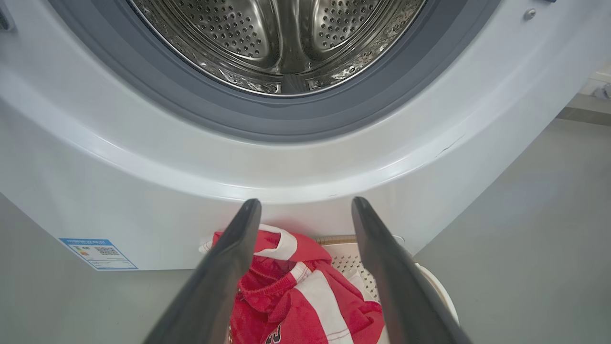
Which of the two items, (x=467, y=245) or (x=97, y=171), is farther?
(x=467, y=245)

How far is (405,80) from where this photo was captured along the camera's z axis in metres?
0.20

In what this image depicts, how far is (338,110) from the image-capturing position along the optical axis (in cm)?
22.6

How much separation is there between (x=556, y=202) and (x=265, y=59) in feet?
3.09

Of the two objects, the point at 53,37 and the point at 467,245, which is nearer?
the point at 53,37

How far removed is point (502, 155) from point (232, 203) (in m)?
0.32

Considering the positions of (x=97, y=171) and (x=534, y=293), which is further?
(x=534, y=293)

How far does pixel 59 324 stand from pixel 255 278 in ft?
1.12

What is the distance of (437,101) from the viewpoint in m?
0.22

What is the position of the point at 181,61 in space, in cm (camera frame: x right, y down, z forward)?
(-11.9, -10.0, 21.7)

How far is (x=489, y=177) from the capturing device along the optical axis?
294 millimetres

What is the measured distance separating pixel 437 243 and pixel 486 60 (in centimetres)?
45.1

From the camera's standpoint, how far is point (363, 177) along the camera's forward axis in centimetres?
28.2

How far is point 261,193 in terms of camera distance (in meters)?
0.28

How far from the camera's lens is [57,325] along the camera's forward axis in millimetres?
328

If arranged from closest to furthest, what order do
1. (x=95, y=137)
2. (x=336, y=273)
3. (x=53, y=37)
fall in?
(x=53, y=37), (x=95, y=137), (x=336, y=273)

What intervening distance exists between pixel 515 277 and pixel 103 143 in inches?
29.85

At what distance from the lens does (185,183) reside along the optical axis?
0.25 m

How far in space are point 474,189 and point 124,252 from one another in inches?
20.38

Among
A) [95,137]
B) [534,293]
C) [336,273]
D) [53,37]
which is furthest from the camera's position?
[534,293]

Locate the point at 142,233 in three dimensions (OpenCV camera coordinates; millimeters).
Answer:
(-222, 92, 306)

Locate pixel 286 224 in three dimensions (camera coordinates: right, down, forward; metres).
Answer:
(-0.027, 0.081, 0.321)

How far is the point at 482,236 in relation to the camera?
55.6 centimetres
